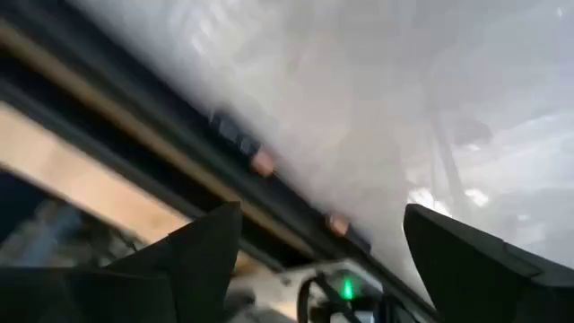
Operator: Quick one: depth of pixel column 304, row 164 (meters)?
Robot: 0.173 meters
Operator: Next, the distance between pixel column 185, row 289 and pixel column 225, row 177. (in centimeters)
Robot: 10.3 centimeters
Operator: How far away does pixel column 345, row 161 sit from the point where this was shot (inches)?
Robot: 6.5 inches
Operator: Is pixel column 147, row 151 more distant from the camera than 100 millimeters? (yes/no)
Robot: Yes
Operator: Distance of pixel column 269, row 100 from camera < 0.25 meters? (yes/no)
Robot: Yes
